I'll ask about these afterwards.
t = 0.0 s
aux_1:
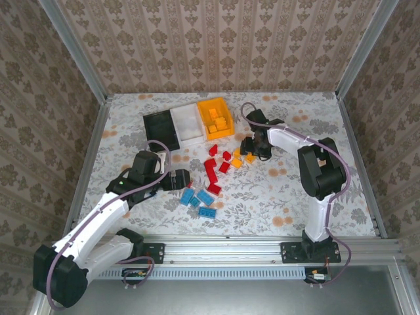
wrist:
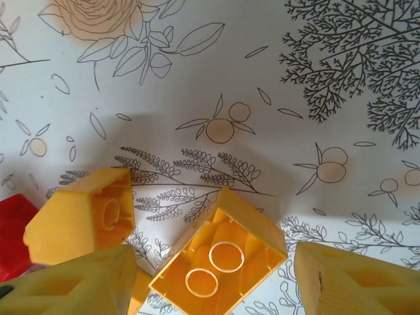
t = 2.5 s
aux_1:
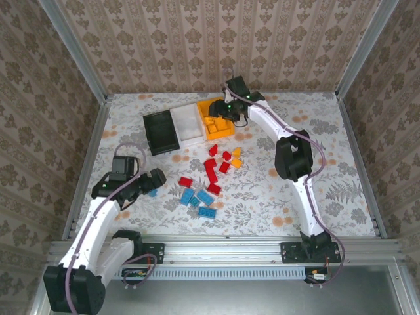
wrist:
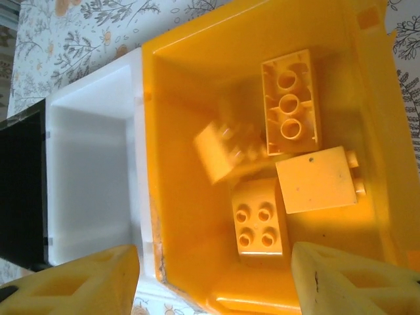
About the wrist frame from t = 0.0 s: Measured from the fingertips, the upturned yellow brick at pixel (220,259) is 0.7 centimetres away.
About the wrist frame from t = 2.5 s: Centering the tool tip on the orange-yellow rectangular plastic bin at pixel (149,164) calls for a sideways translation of 3.7 centimetres to the left.
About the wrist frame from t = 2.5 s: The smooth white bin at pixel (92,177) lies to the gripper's left.
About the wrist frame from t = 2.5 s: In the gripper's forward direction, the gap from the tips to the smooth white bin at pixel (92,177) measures 14.2 centimetres.
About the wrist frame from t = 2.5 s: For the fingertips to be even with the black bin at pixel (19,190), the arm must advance 18.3 centimetres.
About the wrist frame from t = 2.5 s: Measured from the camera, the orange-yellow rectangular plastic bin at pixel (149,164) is 15.1 centimetres away.
